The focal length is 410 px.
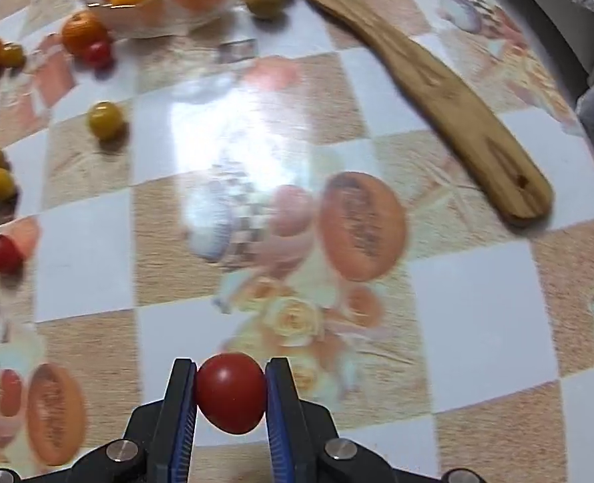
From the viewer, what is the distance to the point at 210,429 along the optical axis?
160 millimetres

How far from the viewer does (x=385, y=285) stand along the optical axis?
17.7 cm

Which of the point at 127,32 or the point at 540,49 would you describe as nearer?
the point at 127,32

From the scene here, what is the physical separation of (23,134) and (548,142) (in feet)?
1.072

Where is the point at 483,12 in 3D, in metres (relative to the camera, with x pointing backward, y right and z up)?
(-0.221, 0.129, 0.150)

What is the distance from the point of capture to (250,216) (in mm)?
193

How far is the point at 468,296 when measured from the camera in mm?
170

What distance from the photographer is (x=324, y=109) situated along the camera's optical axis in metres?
0.212

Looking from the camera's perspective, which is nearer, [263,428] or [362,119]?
[263,428]

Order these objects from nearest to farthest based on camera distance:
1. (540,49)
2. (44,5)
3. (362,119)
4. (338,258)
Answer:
(338,258)
(362,119)
(44,5)
(540,49)

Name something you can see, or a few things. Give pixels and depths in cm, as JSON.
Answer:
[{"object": "red cherry tomato", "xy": [230, 393], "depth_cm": 10.1}, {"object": "long wooden spatula", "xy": [406, 67], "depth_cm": 20.4}]

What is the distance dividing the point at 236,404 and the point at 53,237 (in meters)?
0.162

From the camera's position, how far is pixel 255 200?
196 millimetres

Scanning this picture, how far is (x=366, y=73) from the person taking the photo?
21.9cm

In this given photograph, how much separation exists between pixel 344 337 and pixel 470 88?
0.476 ft

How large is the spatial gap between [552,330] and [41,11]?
45.8cm

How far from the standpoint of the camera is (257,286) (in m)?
0.181

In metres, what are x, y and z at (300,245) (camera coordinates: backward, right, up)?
(-0.186, 0.002, -0.002)
